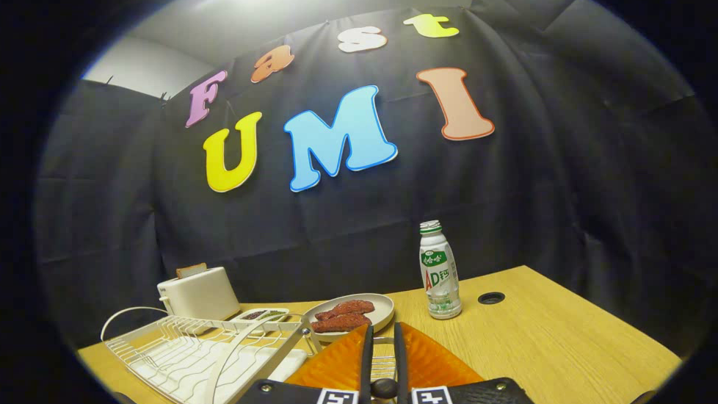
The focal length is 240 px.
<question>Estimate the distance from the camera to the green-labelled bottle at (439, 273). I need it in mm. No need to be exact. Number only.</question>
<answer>359</answer>
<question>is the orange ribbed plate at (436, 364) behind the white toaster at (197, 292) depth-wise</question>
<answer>no</answer>
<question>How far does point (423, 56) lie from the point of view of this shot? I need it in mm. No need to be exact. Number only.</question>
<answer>645</answer>
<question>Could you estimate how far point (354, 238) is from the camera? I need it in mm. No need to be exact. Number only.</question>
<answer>642</answer>
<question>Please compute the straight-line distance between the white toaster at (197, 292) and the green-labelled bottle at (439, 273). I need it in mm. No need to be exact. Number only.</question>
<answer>581</answer>
